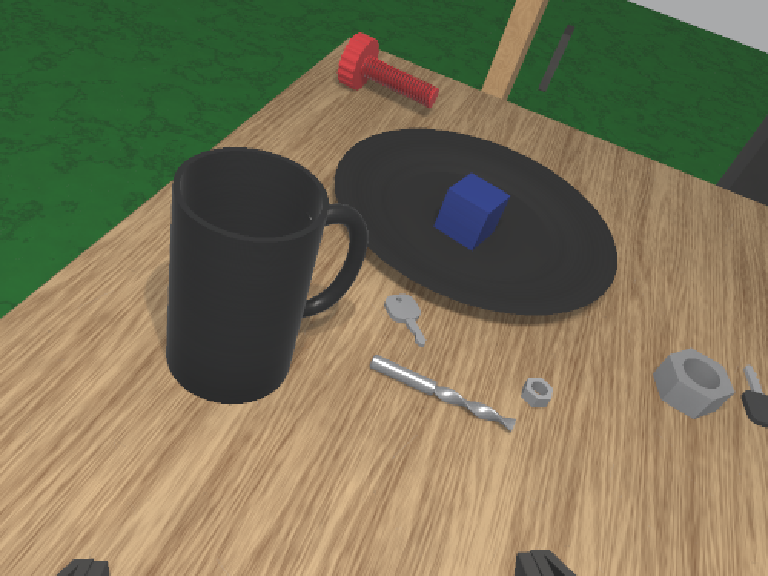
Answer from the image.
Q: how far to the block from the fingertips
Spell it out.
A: thirty-nine centimetres
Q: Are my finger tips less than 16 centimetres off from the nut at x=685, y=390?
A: no
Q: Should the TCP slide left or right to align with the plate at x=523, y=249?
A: right
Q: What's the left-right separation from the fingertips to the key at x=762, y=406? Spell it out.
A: twenty-nine centimetres to the right
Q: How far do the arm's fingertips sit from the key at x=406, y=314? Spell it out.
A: thirty-two centimetres
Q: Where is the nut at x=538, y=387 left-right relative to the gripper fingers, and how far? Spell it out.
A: thirteen centimetres to the right
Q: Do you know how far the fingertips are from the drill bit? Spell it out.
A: twenty-eight centimetres
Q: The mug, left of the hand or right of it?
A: left
